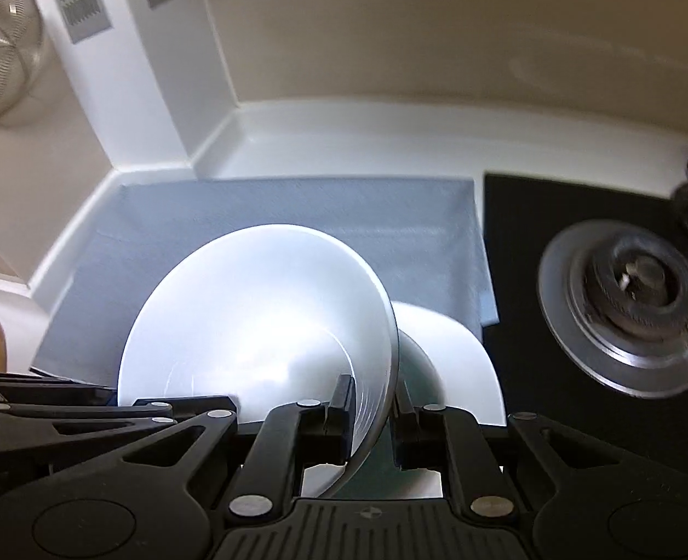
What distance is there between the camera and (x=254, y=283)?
0.155 meters

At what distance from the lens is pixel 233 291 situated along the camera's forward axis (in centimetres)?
15.6

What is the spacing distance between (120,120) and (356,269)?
1.558 feet

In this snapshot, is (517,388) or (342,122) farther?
(342,122)

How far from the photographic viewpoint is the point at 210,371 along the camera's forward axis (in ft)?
0.516

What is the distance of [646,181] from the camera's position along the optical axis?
423 millimetres

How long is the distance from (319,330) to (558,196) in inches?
15.30

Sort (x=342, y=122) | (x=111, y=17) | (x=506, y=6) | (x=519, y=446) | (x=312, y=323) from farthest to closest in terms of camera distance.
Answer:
(x=342, y=122) > (x=506, y=6) > (x=111, y=17) > (x=312, y=323) > (x=519, y=446)

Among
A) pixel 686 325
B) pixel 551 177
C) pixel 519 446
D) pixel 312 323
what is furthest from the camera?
pixel 551 177

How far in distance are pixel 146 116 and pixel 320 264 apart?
0.423 meters

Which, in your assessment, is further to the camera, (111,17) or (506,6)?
(506,6)

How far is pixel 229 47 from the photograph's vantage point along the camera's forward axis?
488mm

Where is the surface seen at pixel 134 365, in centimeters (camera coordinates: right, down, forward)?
(-8.2, 3.2, 14.3)

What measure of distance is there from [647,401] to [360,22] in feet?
1.671

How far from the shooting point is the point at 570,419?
0.273 meters

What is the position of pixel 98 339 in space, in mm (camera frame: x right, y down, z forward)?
(-274, 64, 393)

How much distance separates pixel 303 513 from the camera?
5.4 cm

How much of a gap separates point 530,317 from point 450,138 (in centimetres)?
28.4

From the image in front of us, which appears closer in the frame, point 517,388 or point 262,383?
point 262,383

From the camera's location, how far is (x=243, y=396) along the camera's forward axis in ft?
0.516

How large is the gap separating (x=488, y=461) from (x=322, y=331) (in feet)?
0.317

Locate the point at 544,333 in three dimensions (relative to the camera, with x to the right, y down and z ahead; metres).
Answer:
(0.174, 0.046, 0.324)

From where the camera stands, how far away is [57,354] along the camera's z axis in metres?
0.387
